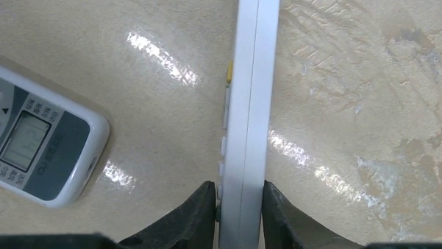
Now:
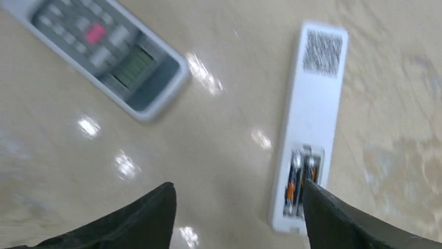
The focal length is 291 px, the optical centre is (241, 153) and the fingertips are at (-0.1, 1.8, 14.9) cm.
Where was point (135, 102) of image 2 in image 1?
[39, 186]
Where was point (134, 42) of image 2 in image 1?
[13, 105]
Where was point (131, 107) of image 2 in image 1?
[35, 195]
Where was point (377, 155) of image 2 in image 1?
[376, 171]
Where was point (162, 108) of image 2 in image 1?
[80, 184]
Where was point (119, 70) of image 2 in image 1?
[6, 148]
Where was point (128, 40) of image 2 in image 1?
[4, 105]
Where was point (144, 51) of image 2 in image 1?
[32, 115]
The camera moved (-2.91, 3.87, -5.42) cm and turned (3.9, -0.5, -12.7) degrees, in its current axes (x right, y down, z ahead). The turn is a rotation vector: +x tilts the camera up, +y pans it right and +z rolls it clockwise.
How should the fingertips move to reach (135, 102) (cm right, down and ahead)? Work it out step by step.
Match in image 1: (39, 186)
Lens distortion: small
Corrected for the turn = (39, 186) rotated by (-3.9, 0.5, 12.7) degrees = (37, 161)
Parallax in x = 37 - 135 = -98 px
Pixels from centre = 37 - 241 = -204 px
Depth = (focal length * move right - pixels from centre * move ahead) / parallax = (291 * (-2.91) - (-204) * (-5.42)) / (-98) = (-846.81 - 1105.68) / (-98) = -1952.49 / (-98) = 19.9 cm
Right of the camera = (x - centre x) * depth / focal length = (135 - 241) * 19.9 / 291 = -7.2 cm
Down from the camera = (y - centre y) * depth / focal length = (102 - 153) * 19.9 / 291 = -3.5 cm
Offset = (right, down, depth) - fingertips = (-7.2, -3.5, 19.9) - (-0.1, 1.8, 14.9) = (-7.1, -5.3, 5.0) cm
If I closed now, would that point be between the fingertips? no
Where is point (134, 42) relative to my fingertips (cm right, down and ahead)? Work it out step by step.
Match in image 1: (13, 105)
Lens distortion: small
Corrected for the turn = (13, 105) rotated by (-3.9, 0.5, 12.7) degrees = (34, 78)
Parallax in x = 34 - 134 = -100 px
Pixels from centre = 34 - 241 = -207 px
Depth = (focal length * move right - pixels from centre * move ahead) / parallax = (291 * (-2.91) - (-207) * (-5.42)) / (-100) = (-846.81 - 1121.94) / (-100) = -1968.75 / (-100) = 19.7 cm
Right of the camera = (x - centre x) * depth / focal length = (134 - 241) * 19.7 / 291 = -7.2 cm
Down from the camera = (y - centre y) * depth / focal length = (42 - 153) * 19.7 / 291 = -7.5 cm
Offset = (right, down, depth) - fingertips = (-7.2, -7.5, 19.7) - (-0.1, 1.8, 14.9) = (-7.1, -9.3, 4.8) cm
If I closed now, would that point be between the fingertips? no
